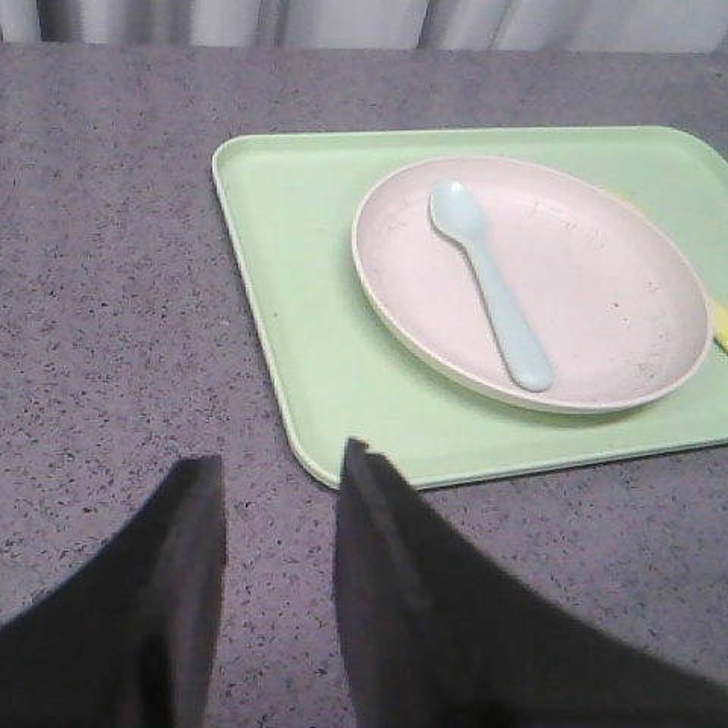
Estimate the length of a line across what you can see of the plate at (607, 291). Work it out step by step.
True size ~ 19.4 cm
Opposite edges: (355, 219), (705, 353)
Size in pixels = sqrt((705 - 355)**2 + (353 - 219)**2) = 375 px
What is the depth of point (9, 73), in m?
0.529
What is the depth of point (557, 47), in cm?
68.5
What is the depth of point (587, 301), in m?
0.432
